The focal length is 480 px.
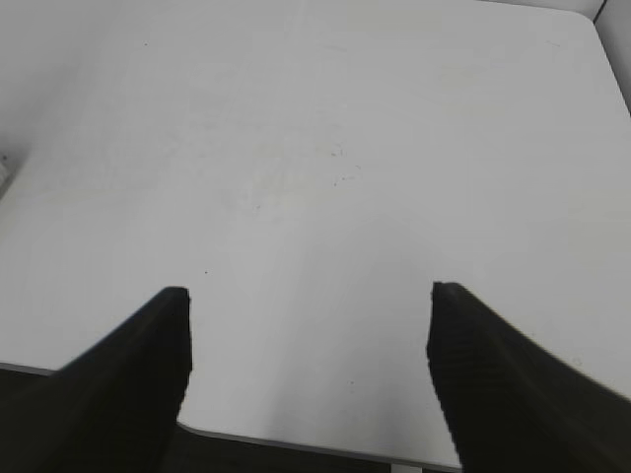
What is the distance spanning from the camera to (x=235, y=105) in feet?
1.696

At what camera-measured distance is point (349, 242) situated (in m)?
0.419

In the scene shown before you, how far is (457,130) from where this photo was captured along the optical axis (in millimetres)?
513

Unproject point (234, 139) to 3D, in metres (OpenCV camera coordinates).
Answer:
(-0.084, -0.080, 0.487)

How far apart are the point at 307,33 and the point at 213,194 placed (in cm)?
27.7

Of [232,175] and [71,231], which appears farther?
[232,175]

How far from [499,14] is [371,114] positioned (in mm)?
282

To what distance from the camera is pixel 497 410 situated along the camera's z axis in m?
0.085

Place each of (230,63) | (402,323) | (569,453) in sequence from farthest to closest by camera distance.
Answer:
(230,63) > (402,323) > (569,453)

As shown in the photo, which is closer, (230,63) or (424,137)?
(424,137)

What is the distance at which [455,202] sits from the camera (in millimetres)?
453

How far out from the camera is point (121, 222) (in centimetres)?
41.8

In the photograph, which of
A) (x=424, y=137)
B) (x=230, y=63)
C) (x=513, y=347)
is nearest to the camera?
(x=513, y=347)

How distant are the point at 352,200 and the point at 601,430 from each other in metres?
0.387

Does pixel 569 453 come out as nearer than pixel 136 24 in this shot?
Yes

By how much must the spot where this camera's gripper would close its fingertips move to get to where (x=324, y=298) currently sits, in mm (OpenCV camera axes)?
(7, 38, 265)

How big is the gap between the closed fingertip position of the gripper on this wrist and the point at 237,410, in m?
0.241

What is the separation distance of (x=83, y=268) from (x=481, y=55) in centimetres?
50.1

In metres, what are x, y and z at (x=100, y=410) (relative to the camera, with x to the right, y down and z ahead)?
(-0.032, 0.028, 0.072)

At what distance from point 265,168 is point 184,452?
0.251m

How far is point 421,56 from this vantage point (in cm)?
58.8

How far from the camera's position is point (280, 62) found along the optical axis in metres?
0.566

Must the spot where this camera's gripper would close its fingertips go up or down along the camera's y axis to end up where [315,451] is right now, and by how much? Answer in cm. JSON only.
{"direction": "down", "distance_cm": 12.9}

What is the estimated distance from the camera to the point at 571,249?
428 millimetres

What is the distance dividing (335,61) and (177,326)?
0.513m

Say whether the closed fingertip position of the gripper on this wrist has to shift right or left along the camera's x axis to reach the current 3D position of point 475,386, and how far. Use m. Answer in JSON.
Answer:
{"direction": "right", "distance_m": 0.032}

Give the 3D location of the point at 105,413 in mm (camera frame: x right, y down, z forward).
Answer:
(-32, 30, 74)
